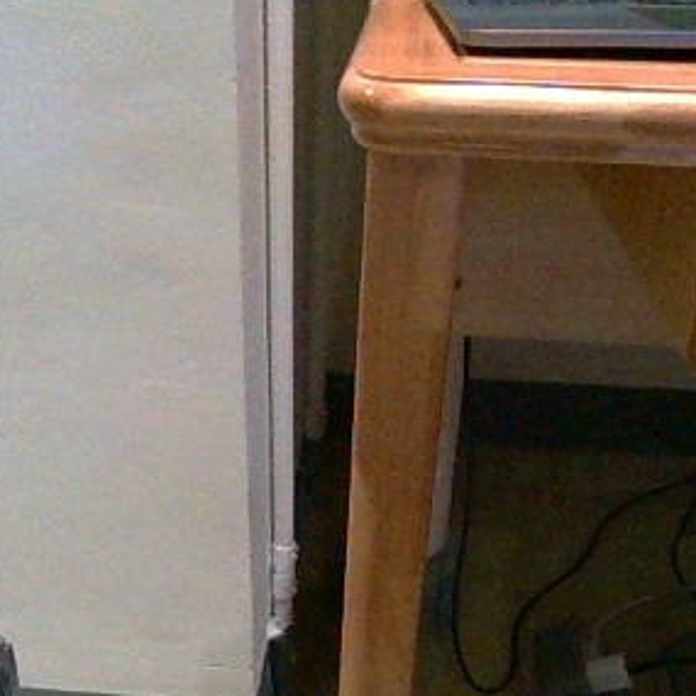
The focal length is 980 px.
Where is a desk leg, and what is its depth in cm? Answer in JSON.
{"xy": [416, 194], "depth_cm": 37.1}
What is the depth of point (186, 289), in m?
0.716
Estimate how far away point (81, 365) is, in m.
0.751
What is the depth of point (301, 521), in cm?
108.1
